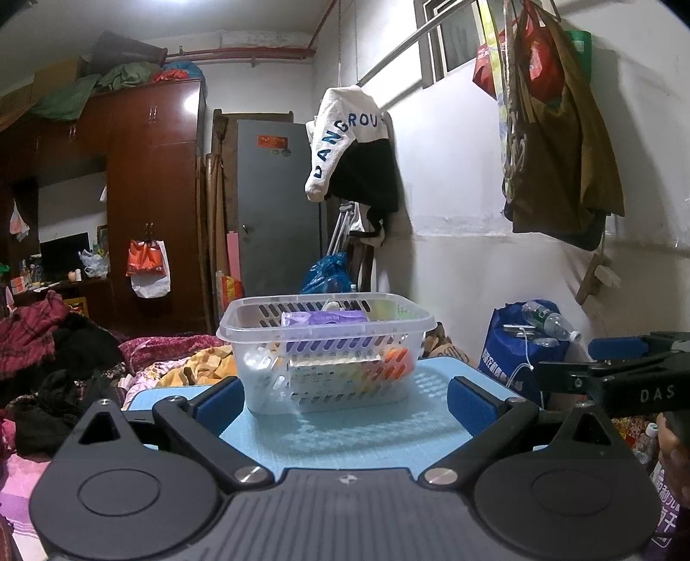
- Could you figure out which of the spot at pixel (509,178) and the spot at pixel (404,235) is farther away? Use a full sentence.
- When the spot at pixel (509,178) and the spot at pixel (404,235) are compared by camera distance, the farther is the spot at pixel (404,235).
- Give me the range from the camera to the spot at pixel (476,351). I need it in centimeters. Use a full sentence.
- The distance from the camera to the spot at pixel (476,351) comes out to 109.7 cm.
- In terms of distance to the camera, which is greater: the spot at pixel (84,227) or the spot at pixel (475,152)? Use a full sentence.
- Of the spot at pixel (84,227) and the spot at pixel (475,152), the camera is farther from the spot at pixel (84,227).
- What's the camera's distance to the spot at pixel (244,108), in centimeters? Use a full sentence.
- From the viewpoint of this photo, the spot at pixel (244,108) is 253.3 cm away.
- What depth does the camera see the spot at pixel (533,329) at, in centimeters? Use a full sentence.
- In this image, the depth of the spot at pixel (533,329) is roughly 76.3 cm.
